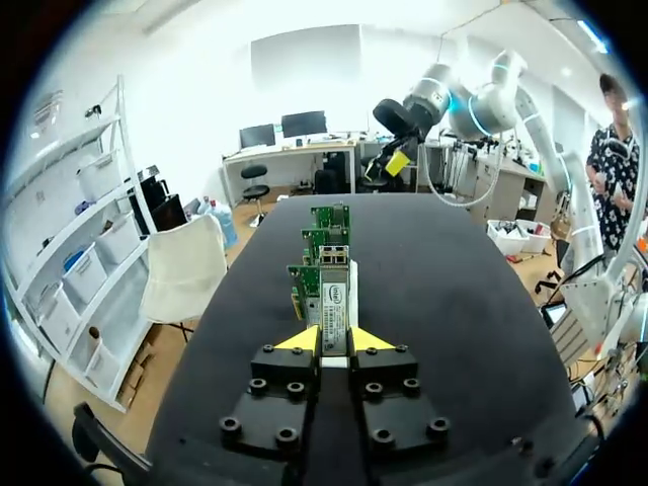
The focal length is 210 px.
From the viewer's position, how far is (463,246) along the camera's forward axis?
0.473 metres

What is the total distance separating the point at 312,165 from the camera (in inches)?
116.54

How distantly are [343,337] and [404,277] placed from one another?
0.328 m

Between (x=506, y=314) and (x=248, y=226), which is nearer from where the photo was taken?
(x=506, y=314)

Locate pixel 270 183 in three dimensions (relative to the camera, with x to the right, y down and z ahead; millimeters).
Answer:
(-999, -1015, 3178)

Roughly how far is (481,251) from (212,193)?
112.82 inches

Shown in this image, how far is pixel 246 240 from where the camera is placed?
80.84 inches

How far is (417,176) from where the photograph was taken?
2.558 meters

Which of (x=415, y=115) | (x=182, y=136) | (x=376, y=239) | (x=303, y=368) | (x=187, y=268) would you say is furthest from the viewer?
(x=182, y=136)

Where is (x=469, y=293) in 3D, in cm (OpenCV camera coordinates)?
(26.6, 8.9, 35.1)

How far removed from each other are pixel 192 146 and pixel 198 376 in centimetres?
263.2

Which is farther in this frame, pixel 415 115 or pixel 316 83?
pixel 316 83

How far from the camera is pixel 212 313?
13.87 inches

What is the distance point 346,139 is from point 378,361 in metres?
2.777

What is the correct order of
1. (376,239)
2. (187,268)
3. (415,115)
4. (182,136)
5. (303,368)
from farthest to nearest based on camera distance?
(182,136) → (187,268) → (376,239) → (415,115) → (303,368)

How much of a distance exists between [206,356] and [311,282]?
0.238 m

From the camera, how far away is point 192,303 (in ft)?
3.041

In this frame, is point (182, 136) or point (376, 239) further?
point (182, 136)

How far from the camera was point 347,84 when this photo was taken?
2286 millimetres

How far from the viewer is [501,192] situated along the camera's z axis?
146.2 cm

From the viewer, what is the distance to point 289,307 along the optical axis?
36.7cm

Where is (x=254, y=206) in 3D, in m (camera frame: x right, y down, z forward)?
(-1.104, -0.582, 2.795)

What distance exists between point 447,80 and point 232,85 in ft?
11.214
